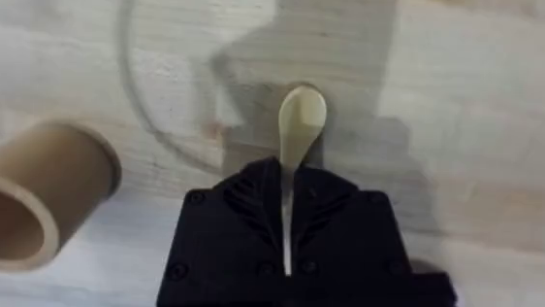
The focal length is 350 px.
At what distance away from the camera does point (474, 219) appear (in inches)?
8.93

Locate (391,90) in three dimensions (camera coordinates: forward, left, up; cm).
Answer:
(19.0, -6.5, 3.4)

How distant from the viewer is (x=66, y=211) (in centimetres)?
17.4

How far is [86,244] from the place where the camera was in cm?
24.6

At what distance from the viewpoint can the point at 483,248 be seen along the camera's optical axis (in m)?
0.237

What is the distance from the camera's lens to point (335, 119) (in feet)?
0.653

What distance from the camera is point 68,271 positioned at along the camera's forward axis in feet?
0.846

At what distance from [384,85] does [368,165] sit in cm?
4.9

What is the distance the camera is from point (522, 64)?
0.182 meters

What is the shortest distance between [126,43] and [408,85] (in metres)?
0.150

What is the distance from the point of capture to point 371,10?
17.2 cm

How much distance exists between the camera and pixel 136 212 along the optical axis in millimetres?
233

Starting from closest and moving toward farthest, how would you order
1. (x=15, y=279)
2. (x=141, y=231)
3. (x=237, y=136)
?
1. (x=237, y=136)
2. (x=141, y=231)
3. (x=15, y=279)

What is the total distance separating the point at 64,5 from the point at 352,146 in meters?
0.167

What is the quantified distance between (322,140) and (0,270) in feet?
0.584

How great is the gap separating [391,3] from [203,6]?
9.2 cm

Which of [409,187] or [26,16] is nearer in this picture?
[26,16]

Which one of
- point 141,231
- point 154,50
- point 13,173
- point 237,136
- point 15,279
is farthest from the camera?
point 15,279

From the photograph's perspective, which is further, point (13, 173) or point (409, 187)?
point (409, 187)

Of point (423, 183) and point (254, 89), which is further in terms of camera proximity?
point (423, 183)

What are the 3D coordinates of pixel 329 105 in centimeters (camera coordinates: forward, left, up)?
(19.5, -3.2, 2.7)

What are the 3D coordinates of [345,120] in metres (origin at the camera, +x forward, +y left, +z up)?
(0.199, -0.041, 0.018)

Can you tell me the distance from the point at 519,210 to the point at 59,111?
28.5cm
